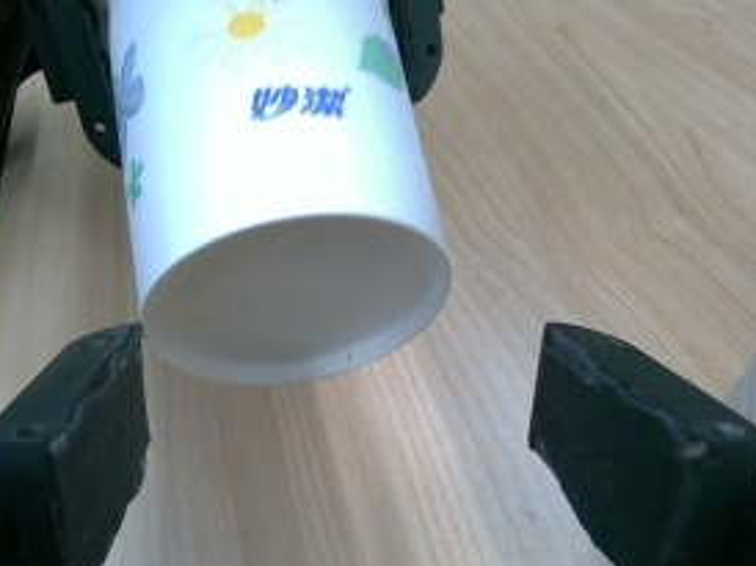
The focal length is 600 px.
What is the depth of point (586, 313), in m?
0.225
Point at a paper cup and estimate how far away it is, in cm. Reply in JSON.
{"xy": [293, 269], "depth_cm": 10.3}
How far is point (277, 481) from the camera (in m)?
0.210
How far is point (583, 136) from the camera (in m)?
0.286
